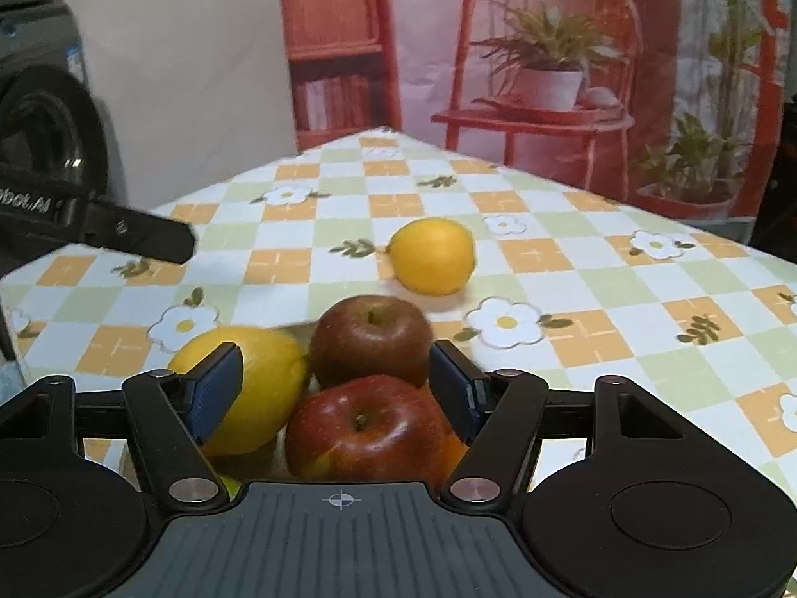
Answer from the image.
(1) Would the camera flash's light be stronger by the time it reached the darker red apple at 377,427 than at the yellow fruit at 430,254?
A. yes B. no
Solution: A
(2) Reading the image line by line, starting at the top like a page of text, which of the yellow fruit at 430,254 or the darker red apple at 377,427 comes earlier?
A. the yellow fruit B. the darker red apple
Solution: A
